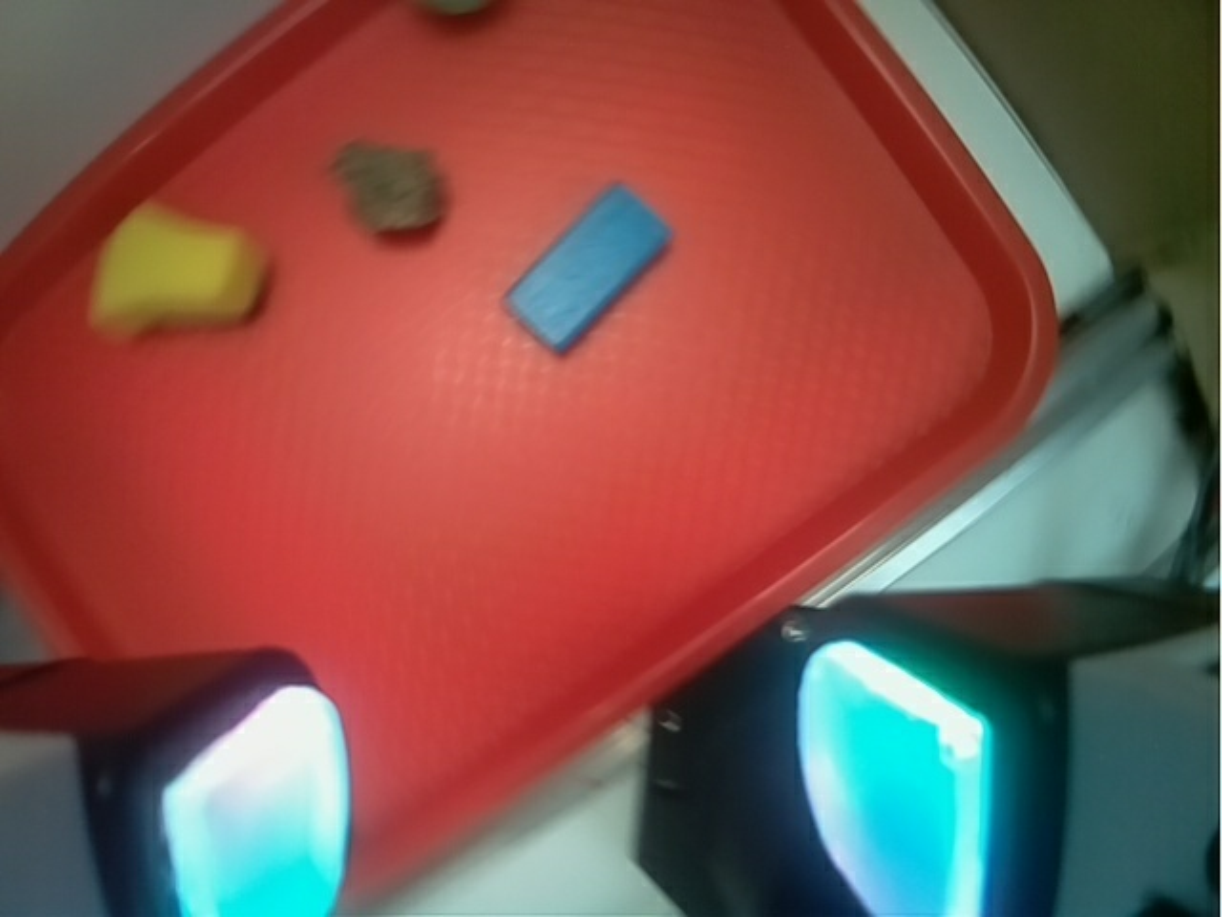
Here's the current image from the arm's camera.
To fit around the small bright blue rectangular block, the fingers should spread 3 centimetres.
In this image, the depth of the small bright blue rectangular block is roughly 23 centimetres.
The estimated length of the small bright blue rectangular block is 6 centimetres.
